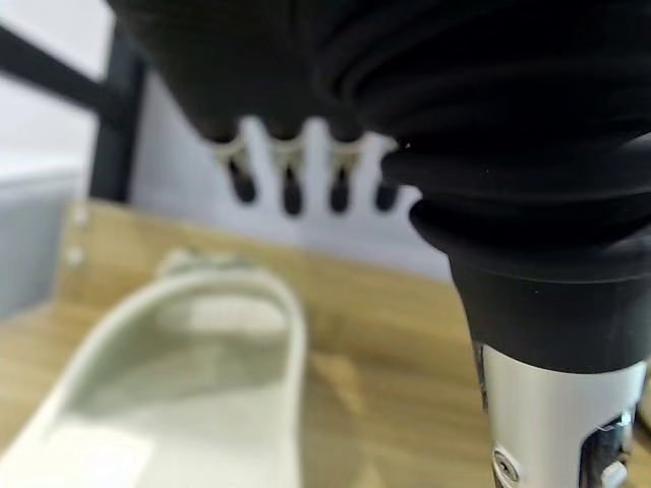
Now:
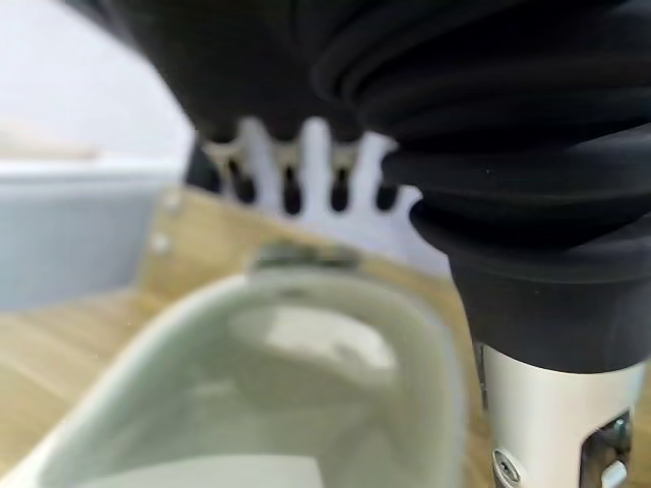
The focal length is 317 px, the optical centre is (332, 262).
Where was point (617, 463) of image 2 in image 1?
on the gripper
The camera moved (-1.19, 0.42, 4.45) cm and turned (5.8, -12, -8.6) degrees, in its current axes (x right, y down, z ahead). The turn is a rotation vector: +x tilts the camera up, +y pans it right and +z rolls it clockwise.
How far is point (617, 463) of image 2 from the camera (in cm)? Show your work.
Match in image 1: it moves with the camera, so can't triangulate
Depth by eye ≈ 9.7 cm
